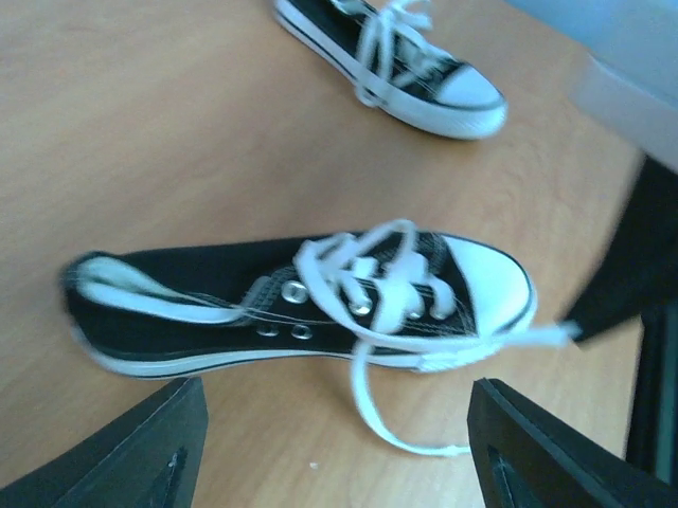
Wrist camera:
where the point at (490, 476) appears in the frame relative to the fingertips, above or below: below
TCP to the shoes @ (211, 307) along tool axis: 4 in
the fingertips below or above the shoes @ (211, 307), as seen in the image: below
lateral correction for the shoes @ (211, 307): left
